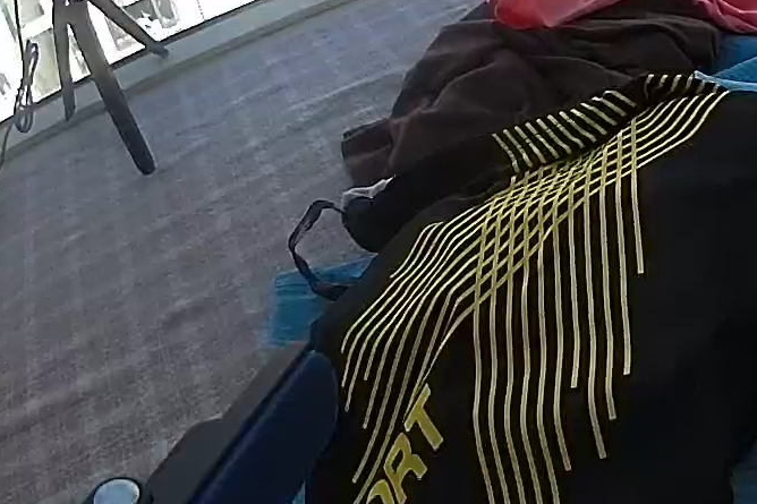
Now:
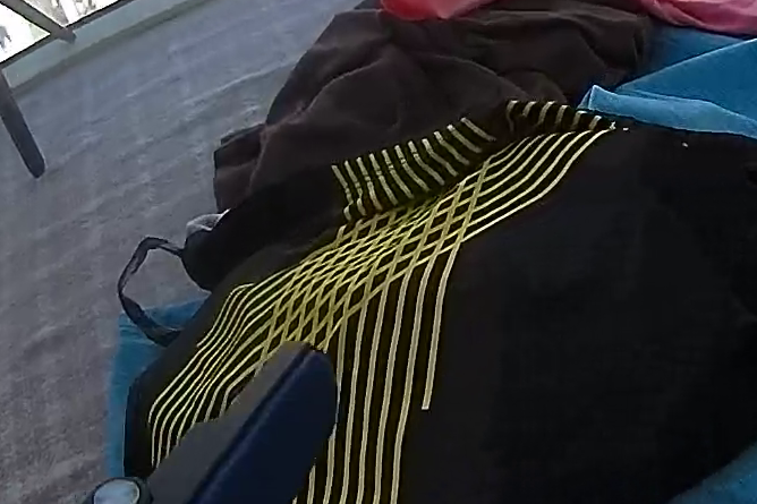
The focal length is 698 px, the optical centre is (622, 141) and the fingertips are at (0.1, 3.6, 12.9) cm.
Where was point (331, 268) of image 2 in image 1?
[524, 199]
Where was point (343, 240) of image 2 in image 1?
[518, 185]
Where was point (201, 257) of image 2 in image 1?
[366, 219]
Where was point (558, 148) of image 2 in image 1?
[693, 105]
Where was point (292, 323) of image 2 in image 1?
[502, 238]
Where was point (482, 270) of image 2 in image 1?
[656, 188]
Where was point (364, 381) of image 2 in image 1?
[571, 273]
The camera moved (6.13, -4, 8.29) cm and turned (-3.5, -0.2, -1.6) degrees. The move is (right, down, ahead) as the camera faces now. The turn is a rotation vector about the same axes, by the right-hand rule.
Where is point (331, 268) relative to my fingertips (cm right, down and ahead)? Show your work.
Same point in image 1: (524, 199)
Lens distortion: too large to triangulate
Estimated depth ~ 23.4 cm
Right of the camera ~ -10.5 cm
Down from the camera ~ 4.6 cm
Offset = (right, down, depth) - fingertips = (-10.5, 4.6, 23.4) - (0.1, 3.6, 12.9) = (-10.6, 1.0, 10.5) cm
Between the fingers? no
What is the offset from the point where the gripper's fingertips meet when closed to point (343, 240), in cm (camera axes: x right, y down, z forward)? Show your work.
Same point in image 1: (518, 185)
Lens distortion: too large to triangulate
Estimated depth ~ 26.7 cm
Right of the camera ~ -11.4 cm
Down from the camera ~ 4.1 cm
Offset = (right, down, depth) - fingertips = (-11.4, 4.1, 26.7) - (0.1, 3.6, 12.9) = (-11.5, 0.5, 13.8) cm
Between the fingers? no
